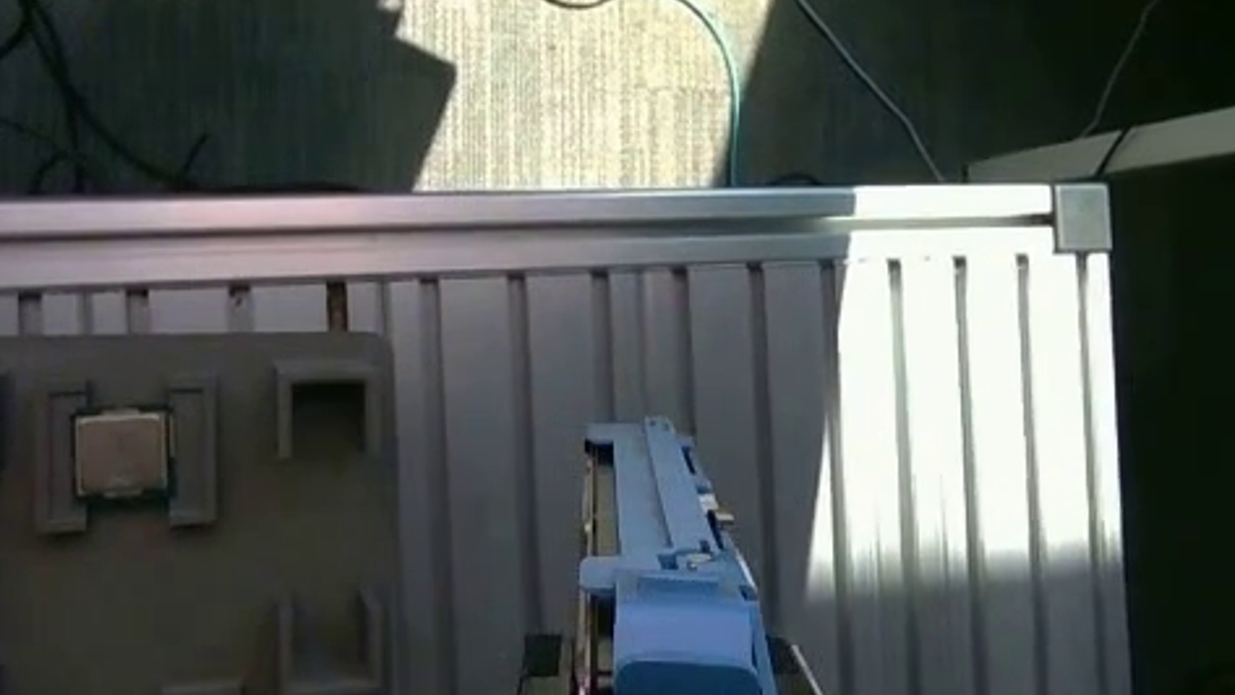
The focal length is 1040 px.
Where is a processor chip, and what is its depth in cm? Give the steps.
Position in the image: (124, 445)
Opposite edges: (122, 411), (122, 497)
Size in the image = 497 - 411 = 86 px
Physical size: about 3.4 cm
Distance from the camera = focal length * physical size / size in the image = 1040 * 3.4 / 86 = 41.1 cm
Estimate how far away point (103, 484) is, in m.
0.398
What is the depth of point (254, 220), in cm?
43.9
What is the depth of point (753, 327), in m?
0.508
